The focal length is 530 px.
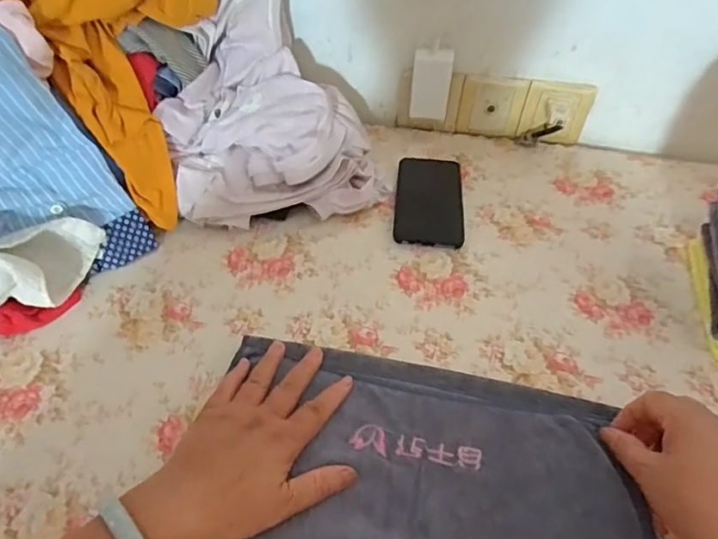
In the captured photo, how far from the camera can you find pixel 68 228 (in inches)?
20.22

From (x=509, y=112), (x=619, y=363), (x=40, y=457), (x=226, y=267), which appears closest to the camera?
(x=40, y=457)

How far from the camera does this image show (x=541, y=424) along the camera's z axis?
16.91 inches

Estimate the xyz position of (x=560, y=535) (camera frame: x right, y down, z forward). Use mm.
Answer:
(142, 188, 371)

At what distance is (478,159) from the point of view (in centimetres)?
72.9

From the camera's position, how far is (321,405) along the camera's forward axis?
42.4 cm

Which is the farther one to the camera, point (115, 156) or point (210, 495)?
point (115, 156)

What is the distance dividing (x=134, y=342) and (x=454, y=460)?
30.8 centimetres

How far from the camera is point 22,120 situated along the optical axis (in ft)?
1.635

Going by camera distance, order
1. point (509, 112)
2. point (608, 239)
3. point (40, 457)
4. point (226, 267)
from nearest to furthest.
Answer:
point (40, 457) → point (226, 267) → point (608, 239) → point (509, 112)

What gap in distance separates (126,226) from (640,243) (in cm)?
57.3

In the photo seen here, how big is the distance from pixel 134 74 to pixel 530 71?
491 millimetres

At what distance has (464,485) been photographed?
1.302 feet

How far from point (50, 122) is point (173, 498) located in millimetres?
392

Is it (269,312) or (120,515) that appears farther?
(269,312)

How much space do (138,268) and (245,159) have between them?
17.0 cm

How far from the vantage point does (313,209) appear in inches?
24.26

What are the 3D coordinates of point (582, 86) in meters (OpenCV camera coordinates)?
(0.291, -0.238, 0.710)

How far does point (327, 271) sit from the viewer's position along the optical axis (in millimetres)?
563

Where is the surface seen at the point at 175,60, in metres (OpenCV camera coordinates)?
(-0.217, -0.246, 0.621)

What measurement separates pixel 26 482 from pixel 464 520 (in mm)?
332

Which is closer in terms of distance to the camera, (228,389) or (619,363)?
(228,389)

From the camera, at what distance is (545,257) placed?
591 mm
